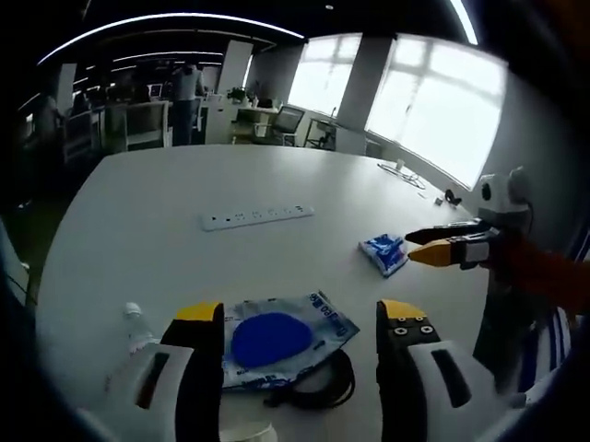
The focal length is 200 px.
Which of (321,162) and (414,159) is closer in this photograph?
(321,162)

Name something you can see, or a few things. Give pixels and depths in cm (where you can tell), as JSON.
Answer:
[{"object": "pouch", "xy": [282, 336], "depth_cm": 22.2}, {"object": "black cable", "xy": [323, 397]}, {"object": "tabletop", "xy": [138, 212], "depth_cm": 34.4}]

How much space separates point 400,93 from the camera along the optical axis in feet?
6.40

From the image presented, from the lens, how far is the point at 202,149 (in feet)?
2.42

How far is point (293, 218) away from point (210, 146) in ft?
1.95

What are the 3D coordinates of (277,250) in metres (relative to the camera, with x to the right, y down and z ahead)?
(-0.047, 0.062, 0.384)

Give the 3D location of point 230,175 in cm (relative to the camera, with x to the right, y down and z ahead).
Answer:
(-22.9, -14.2, 59.4)

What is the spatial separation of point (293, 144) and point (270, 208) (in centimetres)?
215.6

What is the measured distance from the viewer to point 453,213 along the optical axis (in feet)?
3.34

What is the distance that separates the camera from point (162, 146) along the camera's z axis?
4.483ft

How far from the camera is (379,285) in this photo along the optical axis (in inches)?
14.48

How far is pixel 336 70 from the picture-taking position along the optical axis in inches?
107.33

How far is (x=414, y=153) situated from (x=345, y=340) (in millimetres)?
2467

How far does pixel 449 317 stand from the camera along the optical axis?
0.32m

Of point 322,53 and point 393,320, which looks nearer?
point 393,320

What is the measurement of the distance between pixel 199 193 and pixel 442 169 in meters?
2.38

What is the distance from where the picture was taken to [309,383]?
0.606ft

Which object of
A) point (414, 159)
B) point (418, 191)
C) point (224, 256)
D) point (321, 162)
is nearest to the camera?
point (224, 256)
